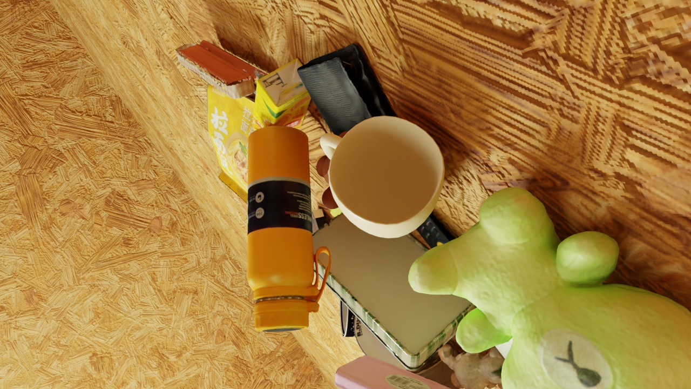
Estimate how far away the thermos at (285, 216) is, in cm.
57.8
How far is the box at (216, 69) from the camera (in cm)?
67.3
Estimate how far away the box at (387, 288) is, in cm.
59.7
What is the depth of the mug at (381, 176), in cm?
45.8
